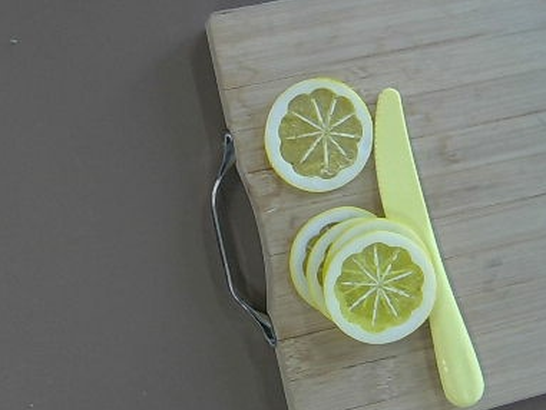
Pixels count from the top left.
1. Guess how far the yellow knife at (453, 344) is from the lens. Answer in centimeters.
36.1cm.
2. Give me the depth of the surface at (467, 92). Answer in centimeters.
37.2cm.
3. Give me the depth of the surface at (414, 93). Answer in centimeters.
36.6cm.
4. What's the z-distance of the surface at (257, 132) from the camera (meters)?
0.348m.
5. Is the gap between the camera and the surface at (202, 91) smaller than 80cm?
Yes.
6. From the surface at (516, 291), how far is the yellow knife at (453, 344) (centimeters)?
4.9cm.
